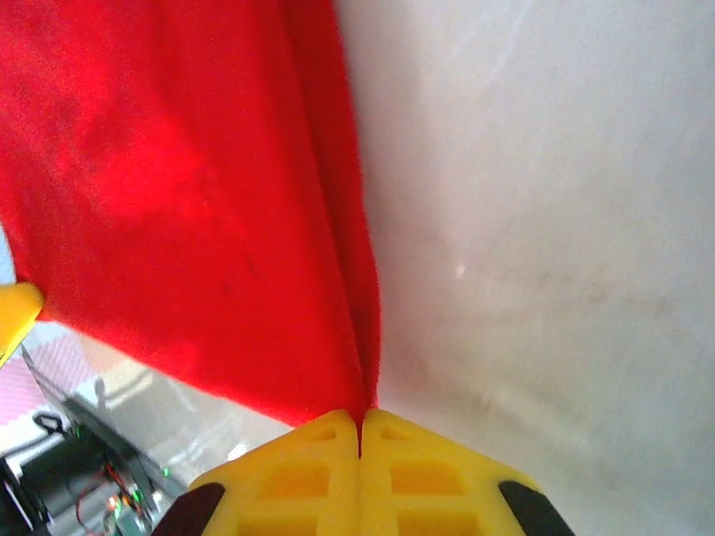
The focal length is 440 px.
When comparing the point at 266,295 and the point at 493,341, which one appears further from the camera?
the point at 266,295

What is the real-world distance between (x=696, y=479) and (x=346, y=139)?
79mm

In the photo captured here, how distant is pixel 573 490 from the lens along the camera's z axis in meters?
0.081

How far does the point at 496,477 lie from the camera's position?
0.063m

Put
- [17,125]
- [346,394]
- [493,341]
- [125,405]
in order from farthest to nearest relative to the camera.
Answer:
[125,405], [17,125], [346,394], [493,341]

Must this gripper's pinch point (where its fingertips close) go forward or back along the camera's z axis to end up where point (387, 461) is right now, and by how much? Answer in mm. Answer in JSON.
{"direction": "back", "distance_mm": 24}

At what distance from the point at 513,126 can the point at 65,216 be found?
18.4 cm

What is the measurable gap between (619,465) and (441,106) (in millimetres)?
67

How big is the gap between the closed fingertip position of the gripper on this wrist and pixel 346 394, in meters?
0.014

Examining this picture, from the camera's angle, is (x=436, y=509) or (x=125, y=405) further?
(x=125, y=405)

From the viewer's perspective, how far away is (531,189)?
6.5cm

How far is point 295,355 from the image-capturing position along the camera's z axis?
115 millimetres

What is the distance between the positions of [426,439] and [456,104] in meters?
0.055

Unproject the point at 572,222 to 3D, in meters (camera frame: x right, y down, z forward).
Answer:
(0.032, -0.007, 0.063)

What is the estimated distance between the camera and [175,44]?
97mm

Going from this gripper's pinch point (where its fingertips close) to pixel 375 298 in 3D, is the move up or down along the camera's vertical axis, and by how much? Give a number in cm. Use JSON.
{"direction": "up", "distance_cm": 2.9}

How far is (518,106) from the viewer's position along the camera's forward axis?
0.061 meters

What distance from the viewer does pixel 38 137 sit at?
0.551ft

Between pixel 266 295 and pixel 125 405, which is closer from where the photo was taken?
pixel 266 295

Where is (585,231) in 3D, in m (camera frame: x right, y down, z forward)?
(0.033, -0.005, 0.062)

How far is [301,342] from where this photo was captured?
0.111 metres

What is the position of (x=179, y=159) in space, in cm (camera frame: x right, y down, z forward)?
(-4.5, -2.9, 11.5)

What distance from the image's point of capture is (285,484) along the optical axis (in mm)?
71

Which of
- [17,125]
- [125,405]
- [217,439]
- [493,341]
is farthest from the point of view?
[125,405]

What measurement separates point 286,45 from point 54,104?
0.372 feet

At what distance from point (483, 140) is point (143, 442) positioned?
1.172 ft

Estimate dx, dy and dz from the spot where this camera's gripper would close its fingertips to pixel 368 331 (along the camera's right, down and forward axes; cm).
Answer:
(0.2, -2.1, 0.5)
